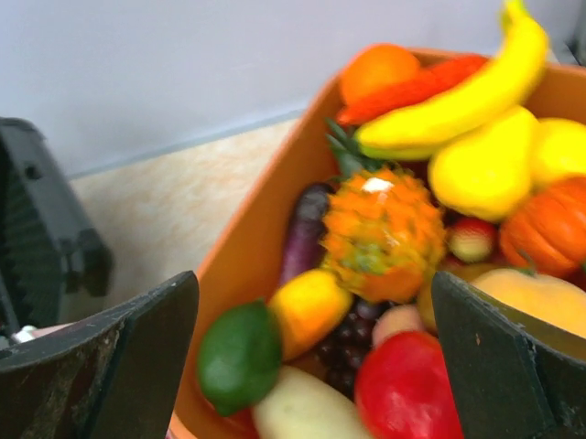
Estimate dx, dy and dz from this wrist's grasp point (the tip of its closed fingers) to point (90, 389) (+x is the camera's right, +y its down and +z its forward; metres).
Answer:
(-0.048, 0.012, -0.068)

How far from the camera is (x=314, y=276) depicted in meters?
0.353

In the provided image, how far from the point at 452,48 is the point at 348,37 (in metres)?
0.157

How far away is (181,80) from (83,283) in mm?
355

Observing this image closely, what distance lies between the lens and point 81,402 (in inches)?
3.09

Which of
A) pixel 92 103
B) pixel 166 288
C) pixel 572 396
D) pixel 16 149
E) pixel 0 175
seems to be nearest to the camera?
pixel 572 396

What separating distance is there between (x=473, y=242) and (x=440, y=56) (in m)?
0.171

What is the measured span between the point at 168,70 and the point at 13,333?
409 mm

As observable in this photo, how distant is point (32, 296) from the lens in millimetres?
547

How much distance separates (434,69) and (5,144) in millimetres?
519

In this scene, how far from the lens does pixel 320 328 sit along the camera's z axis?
0.344 meters

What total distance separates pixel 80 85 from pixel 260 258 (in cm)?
44.8

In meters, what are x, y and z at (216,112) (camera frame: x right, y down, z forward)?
(-0.125, -0.177, 0.666)

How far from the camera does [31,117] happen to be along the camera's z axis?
671 mm

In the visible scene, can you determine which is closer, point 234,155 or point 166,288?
point 166,288

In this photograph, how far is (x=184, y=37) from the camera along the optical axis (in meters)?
0.555

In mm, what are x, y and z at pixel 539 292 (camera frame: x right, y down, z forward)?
(122, 36, 185)

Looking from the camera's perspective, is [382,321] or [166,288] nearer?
[166,288]

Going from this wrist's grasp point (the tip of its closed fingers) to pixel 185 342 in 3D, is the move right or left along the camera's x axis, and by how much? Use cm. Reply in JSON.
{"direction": "left", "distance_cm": 4.4}

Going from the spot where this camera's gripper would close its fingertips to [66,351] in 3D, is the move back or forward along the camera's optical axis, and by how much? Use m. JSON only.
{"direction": "back", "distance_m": 0.073}

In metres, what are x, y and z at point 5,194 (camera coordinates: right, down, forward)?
(-0.421, -0.037, 0.612)

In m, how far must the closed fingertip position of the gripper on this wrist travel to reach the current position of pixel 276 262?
0.247

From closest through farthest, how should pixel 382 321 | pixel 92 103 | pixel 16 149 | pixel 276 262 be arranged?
1. pixel 382 321
2. pixel 276 262
3. pixel 16 149
4. pixel 92 103

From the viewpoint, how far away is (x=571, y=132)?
28.4cm

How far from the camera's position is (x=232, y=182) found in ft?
1.995

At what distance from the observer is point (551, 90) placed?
31.2 centimetres
